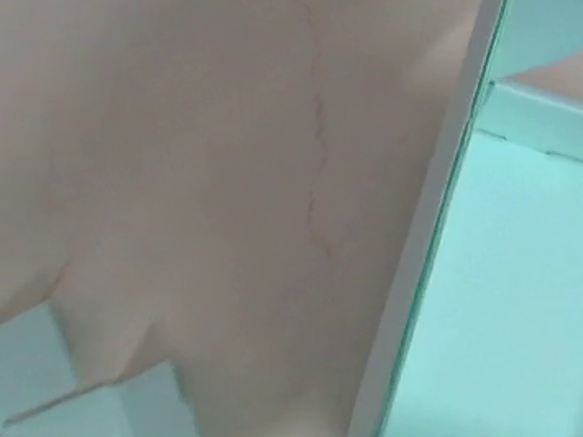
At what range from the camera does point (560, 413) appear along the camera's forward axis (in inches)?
9.76

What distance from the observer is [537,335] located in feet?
0.835

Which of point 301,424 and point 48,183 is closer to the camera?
point 301,424

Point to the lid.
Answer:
[417, 234]

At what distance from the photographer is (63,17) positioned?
0.296 meters

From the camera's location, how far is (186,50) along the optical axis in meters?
0.290

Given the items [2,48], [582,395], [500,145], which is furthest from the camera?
[2,48]

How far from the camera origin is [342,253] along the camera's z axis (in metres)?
0.268

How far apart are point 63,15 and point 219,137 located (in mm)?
92

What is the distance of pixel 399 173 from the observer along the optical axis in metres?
0.273

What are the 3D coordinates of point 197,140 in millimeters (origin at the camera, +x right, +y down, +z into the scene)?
(-40, -33, 281)

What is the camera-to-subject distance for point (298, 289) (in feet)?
0.872

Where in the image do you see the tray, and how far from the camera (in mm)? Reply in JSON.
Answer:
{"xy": [550, 335], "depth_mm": 254}

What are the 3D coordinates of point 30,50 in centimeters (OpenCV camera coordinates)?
(-11.5, -7.4, 29.4)

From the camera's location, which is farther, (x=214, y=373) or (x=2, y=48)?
(x=2, y=48)

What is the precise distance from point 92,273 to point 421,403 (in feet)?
0.473

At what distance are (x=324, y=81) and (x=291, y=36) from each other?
25 millimetres

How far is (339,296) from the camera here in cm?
26.4

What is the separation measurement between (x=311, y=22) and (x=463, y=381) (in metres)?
0.168
